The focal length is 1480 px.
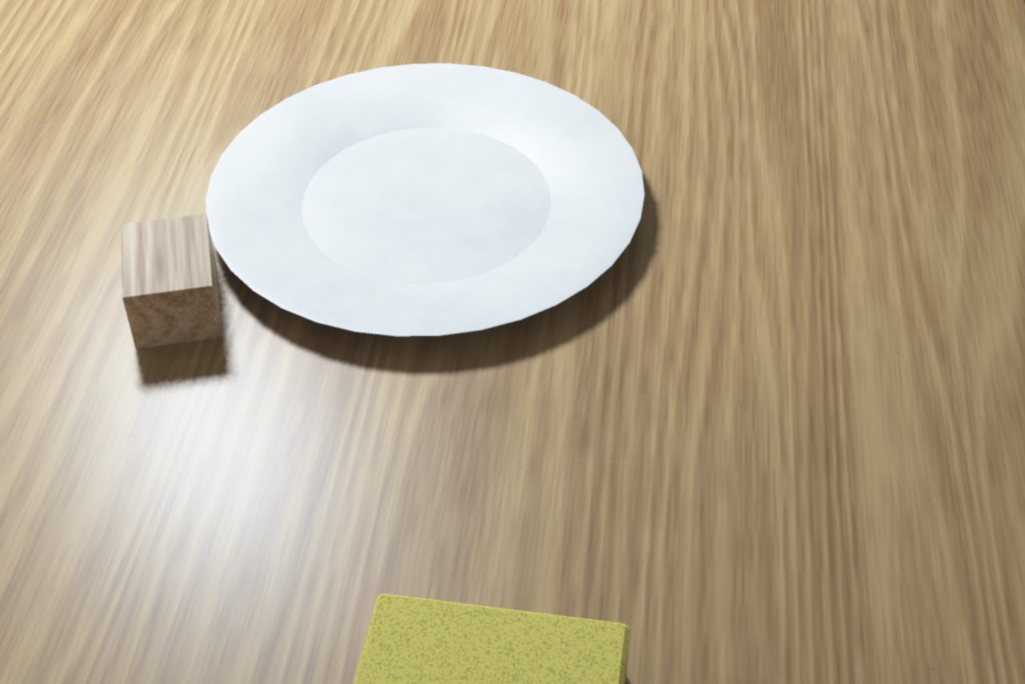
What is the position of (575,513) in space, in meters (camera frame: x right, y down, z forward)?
(0.030, 0.081, 0.699)

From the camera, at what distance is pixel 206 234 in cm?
79.2

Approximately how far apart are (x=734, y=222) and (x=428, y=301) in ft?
0.621

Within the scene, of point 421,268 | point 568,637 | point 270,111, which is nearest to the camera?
point 568,637

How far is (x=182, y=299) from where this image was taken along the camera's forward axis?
76.4 cm

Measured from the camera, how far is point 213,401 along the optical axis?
75.4cm

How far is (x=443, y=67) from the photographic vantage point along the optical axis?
3.092 feet

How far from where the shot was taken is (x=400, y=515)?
0.700m

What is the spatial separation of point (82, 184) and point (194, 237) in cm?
13.3

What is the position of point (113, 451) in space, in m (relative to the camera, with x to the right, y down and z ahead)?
(-0.196, 0.054, 0.730)

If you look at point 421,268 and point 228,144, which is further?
point 228,144

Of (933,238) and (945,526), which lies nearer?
(945,526)

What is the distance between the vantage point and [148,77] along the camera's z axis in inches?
37.97

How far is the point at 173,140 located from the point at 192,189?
0.052m

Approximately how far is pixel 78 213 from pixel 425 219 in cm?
20.3

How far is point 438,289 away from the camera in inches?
31.65

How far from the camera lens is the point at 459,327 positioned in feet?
2.526
